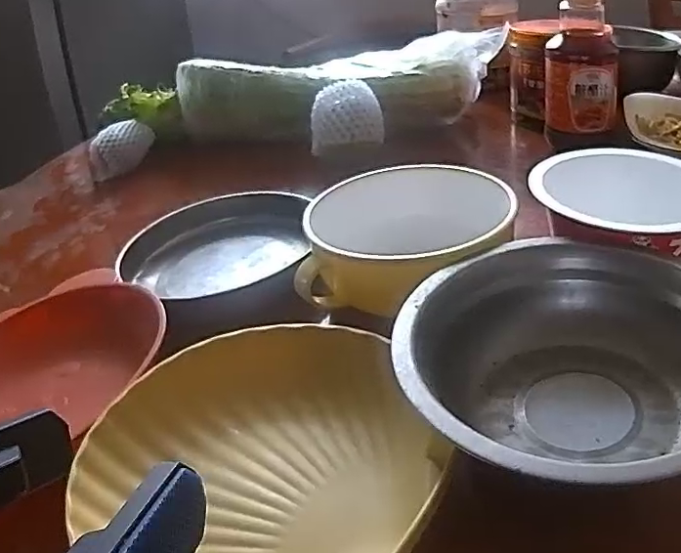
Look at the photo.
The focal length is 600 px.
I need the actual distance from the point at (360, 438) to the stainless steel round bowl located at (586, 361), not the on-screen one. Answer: roughly 10.7 centimeters
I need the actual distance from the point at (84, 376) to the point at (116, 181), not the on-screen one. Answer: roughly 31.6 centimeters
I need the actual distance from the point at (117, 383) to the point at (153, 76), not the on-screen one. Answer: roughly 119.2 centimeters
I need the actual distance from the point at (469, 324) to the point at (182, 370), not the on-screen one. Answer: roughly 12.8 centimeters
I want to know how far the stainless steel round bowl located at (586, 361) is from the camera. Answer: roughly 25.2 centimeters
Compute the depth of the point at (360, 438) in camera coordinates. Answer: roughly 23.3 centimeters
